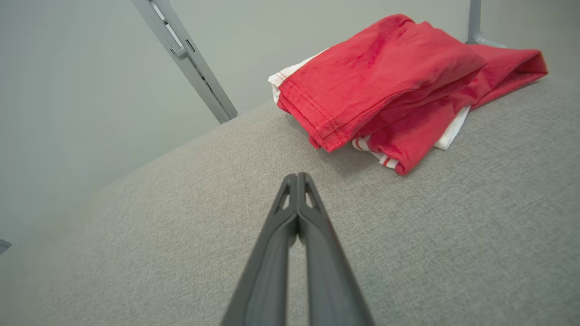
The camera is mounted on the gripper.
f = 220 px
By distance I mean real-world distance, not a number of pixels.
spatial distance the spot at x=497, y=145 to the spot at x=65, y=205 ... 47 inches
viewer distance to the spot at x=384, y=75 ... 7 inches
d(the spot at x=156, y=47, the spot at x=458, y=241) ... 30 inches
the spot at x=118, y=166 to the spot at x=384, y=75 dist ... 35 inches
the spot at x=65, y=205 distance to camera ... 31 inches
